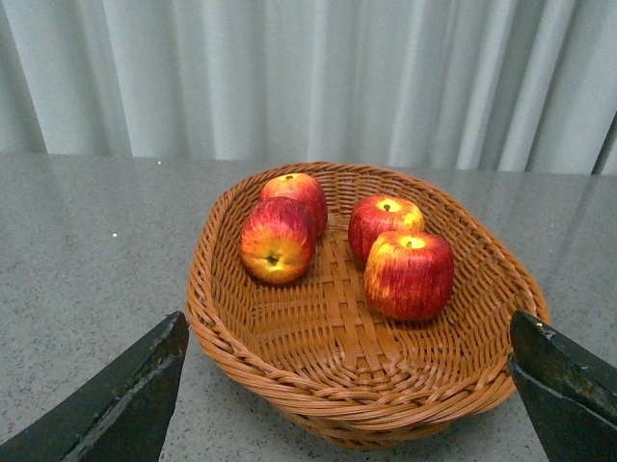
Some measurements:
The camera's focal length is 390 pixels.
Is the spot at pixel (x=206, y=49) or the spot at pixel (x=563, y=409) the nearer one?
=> the spot at pixel (x=563, y=409)
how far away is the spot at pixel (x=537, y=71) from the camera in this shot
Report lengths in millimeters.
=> 588 mm
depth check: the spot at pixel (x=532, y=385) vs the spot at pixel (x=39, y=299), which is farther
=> the spot at pixel (x=39, y=299)
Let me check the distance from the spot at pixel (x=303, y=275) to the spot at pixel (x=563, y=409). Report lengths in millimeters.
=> 281 mm
